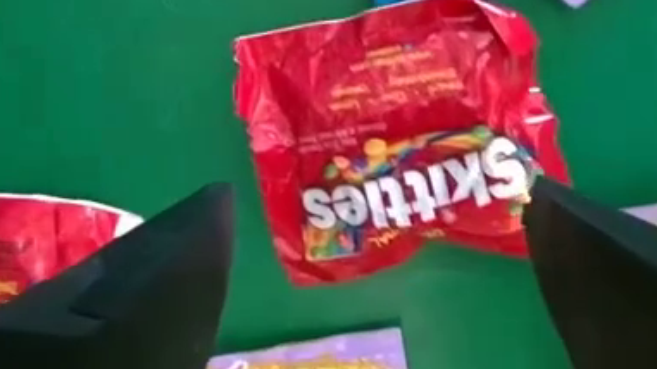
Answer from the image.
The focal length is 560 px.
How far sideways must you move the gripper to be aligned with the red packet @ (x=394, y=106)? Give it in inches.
Right: 0.2 in.

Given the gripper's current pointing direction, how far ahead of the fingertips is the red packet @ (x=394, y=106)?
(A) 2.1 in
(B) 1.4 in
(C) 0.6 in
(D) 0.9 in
B

